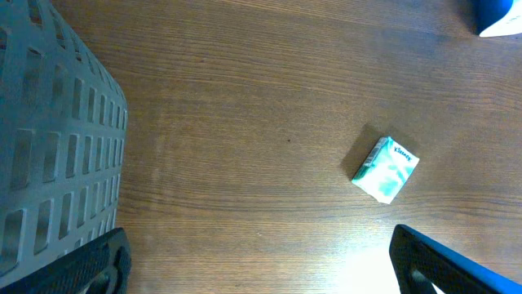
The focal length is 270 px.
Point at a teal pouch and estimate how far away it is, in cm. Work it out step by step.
Location: (385, 171)
Edges: (369, 193), (402, 147)
Size in pixels = sqrt((402 - 369)**2 + (193 - 147)**2) = 57 px
True size ~ 7.5 cm
Depth = focal length * true size / size in pixels = 270 * 7.5 / 57 = 35.5 cm
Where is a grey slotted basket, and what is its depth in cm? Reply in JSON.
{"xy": [64, 104], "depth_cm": 14.9}
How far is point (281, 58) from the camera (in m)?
0.354
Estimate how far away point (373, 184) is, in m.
0.342
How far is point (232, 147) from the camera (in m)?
0.343
